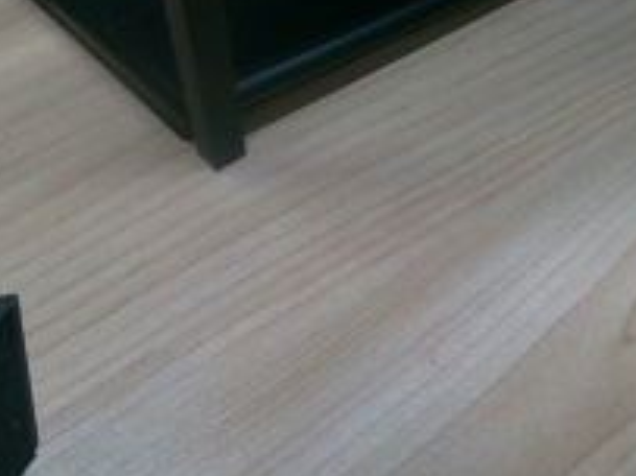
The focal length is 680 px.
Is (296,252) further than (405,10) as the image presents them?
No

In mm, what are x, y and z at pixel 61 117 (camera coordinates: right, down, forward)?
(-127, -59, 334)

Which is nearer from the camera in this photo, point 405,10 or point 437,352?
point 437,352

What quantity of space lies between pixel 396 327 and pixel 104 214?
132 millimetres

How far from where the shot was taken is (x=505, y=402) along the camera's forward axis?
217mm

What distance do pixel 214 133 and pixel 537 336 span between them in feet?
0.51

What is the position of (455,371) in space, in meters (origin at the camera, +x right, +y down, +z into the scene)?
(0.046, 0.044, 0.226)

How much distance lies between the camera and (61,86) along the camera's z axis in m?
0.35

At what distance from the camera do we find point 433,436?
209 mm

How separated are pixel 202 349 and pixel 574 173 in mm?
171

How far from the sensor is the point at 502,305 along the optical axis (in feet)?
0.80

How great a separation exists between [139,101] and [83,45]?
6.5cm

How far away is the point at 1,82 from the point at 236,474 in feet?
0.86

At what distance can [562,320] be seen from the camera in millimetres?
239

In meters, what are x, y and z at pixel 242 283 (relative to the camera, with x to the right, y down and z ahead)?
(-0.028, 0.017, 0.255)

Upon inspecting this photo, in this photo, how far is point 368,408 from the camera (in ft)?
0.71

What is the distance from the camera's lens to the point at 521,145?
1.000 feet

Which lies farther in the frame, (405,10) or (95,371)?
(405,10)

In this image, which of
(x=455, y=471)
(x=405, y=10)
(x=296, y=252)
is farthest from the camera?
(x=405, y=10)

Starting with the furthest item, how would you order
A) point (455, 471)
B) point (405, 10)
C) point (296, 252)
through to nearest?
point (405, 10) → point (296, 252) → point (455, 471)

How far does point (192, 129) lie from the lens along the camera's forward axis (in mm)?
307

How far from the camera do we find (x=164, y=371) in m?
0.23
